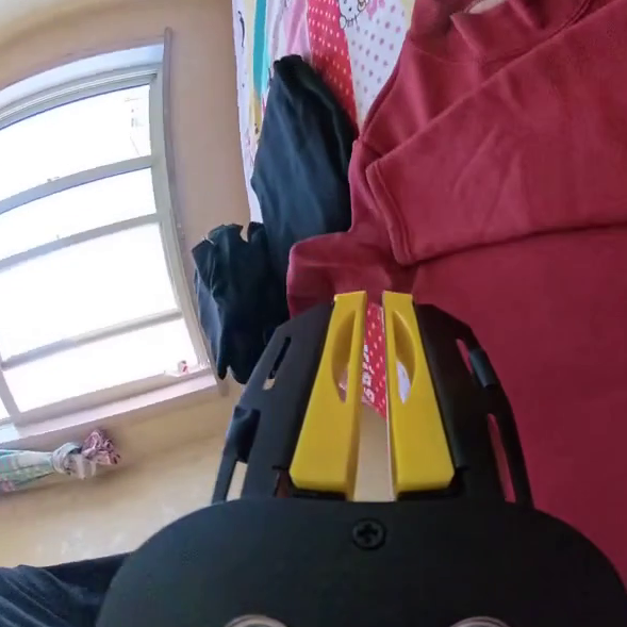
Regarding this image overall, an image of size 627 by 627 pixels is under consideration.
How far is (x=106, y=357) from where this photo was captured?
4.560 feet

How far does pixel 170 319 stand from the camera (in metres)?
1.468

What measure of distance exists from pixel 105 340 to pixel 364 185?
161.4 cm

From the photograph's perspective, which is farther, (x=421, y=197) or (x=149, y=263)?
(x=149, y=263)

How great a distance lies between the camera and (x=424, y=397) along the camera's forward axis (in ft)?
0.243

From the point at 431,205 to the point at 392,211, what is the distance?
0.037 meters

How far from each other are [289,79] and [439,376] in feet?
1.419

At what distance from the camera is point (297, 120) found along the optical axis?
352mm

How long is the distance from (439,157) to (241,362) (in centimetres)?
48.8

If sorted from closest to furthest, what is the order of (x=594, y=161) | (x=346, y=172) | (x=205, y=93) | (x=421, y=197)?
(x=594, y=161) < (x=421, y=197) < (x=346, y=172) < (x=205, y=93)

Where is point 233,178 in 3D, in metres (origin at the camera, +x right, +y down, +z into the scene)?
(-0.362, -0.575, 1.202)

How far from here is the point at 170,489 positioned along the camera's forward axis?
1184mm

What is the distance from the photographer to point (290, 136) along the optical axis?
0.381m

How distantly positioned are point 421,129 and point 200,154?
3.994 feet

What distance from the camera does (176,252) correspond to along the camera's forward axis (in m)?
1.336

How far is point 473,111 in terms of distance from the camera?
15.6 centimetres

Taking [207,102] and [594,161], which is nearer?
[594,161]

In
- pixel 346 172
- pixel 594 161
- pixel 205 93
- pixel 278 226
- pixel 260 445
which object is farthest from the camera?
pixel 205 93

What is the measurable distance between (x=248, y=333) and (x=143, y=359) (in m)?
1.240

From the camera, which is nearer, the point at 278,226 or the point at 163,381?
the point at 278,226

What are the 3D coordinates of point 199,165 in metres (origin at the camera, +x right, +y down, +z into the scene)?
(-0.507, -0.618, 1.150)

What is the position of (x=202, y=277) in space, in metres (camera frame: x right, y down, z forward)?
(-0.221, -0.070, 0.573)

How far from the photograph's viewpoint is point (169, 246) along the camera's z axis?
1.338 m
